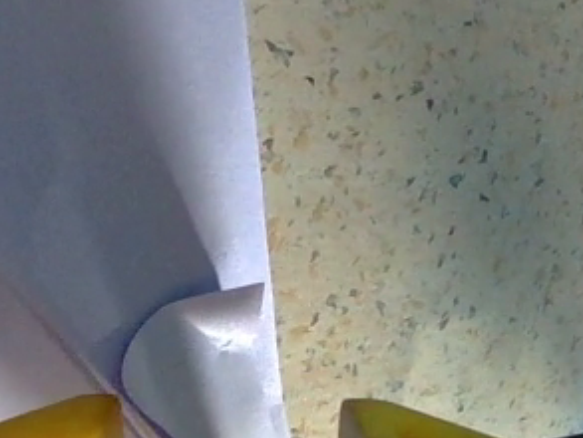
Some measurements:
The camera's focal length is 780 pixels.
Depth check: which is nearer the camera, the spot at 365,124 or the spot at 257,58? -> spot at 257,58
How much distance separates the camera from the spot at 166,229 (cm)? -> 13.0
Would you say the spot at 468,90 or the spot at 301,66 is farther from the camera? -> spot at 468,90
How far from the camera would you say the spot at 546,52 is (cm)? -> 18.4
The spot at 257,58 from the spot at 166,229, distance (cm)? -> 3.3
